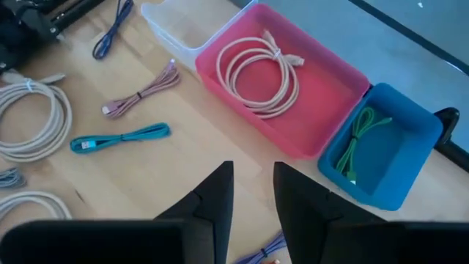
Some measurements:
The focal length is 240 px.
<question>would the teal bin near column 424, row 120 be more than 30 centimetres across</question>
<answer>no</answer>
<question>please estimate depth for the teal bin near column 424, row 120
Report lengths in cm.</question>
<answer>40.7 centimetres</answer>
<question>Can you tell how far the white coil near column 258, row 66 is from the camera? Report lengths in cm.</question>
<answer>47.7 centimetres</answer>
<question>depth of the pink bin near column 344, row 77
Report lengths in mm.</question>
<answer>440 millimetres</answer>
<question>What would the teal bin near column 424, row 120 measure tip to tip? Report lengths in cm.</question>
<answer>19.2 centimetres</answer>
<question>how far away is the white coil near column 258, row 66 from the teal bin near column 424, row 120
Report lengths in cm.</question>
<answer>31.0 centimetres</answer>
